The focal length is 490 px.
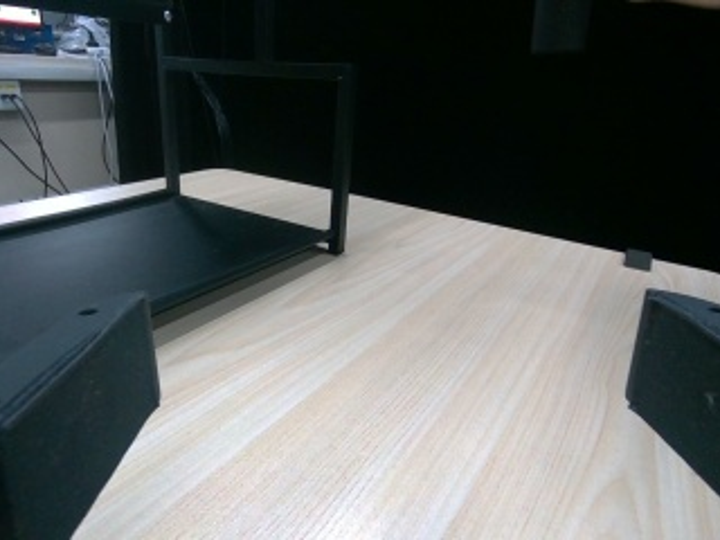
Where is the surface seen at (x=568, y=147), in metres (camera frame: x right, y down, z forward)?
(0.348, -0.205, 0.821)

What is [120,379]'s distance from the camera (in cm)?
7.8

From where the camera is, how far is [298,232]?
0.357m

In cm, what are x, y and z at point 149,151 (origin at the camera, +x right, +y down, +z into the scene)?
(-53.6, -30.1, 123.3)

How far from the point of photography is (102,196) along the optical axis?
18.24 inches

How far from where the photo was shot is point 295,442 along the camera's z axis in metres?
0.178

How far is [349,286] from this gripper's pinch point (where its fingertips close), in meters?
0.193

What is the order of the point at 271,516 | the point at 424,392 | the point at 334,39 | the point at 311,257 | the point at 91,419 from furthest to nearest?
1. the point at 334,39
2. the point at 311,257
3. the point at 424,392
4. the point at 271,516
5. the point at 91,419

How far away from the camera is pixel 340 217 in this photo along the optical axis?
1.109 ft

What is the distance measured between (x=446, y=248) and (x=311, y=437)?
235mm

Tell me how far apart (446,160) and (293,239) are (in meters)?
0.675

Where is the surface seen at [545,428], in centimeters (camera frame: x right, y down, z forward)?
(7.3, 6.2, 19.3)

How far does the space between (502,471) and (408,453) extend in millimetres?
33

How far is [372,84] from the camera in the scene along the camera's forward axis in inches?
39.65

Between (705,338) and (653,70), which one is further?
(653,70)

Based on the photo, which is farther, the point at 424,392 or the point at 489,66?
the point at 489,66

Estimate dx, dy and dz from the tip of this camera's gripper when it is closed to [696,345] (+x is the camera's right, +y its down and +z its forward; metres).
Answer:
(0.046, 0.004, -0.035)

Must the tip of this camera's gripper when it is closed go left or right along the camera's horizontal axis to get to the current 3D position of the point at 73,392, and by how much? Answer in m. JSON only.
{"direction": "left", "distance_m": 0.046}

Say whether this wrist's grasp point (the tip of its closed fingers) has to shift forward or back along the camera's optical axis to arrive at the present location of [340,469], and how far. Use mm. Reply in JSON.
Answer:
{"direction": "forward", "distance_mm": 54}

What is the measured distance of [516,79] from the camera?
84.4cm

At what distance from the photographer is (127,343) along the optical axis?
0.264 ft

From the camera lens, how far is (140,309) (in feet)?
0.279

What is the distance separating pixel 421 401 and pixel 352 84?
0.203 meters

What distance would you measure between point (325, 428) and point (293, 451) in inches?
0.64

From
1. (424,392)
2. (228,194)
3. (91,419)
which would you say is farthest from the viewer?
(228,194)

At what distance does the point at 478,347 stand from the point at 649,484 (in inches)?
3.77

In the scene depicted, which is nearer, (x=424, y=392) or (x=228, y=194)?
(x=424, y=392)
